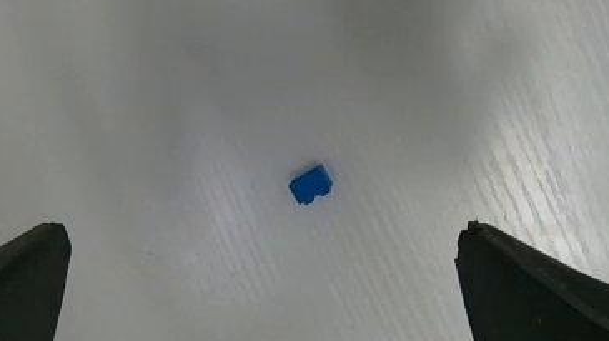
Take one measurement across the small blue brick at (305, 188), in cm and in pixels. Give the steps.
Physical size ≈ 1.7 cm
Opposite edges: (293, 196), (328, 176)
Size in the image = √((328 − 293)² + (196 − 176)²) = 40 px
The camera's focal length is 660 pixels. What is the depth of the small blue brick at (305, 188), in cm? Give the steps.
Distance from the camera = focal length × physical size / size in the image = 660 × 1.7 / 40 = 28.1 cm
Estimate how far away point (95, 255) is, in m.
0.309
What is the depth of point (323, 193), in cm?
27.5
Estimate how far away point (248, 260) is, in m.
0.293
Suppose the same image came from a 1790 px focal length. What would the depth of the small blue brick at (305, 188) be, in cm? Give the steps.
Distance from the camera = focal length × physical size / size in the image = 1790 × 1.7 / 40 = 76.1 cm
